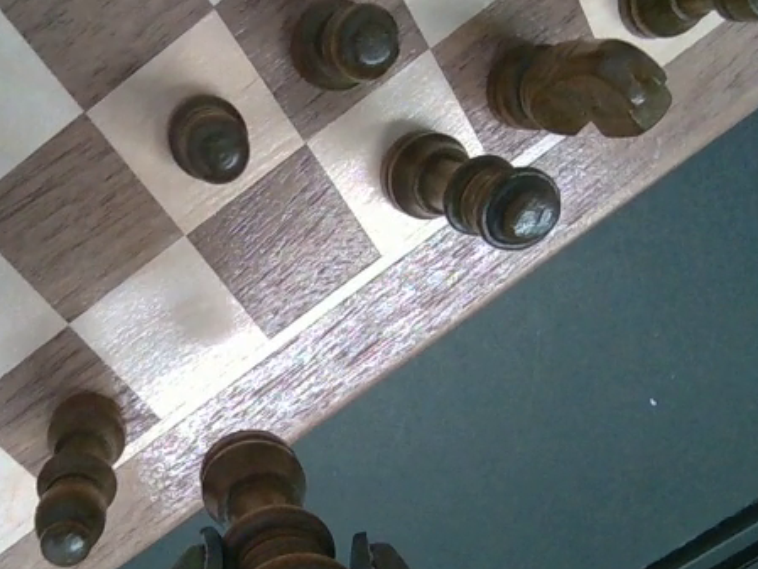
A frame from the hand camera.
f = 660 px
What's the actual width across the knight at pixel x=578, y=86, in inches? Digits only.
0.6
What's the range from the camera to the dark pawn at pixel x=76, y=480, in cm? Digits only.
12.0
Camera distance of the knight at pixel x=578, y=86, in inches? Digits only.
4.3
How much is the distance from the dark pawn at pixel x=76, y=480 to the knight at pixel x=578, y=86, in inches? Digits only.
4.4
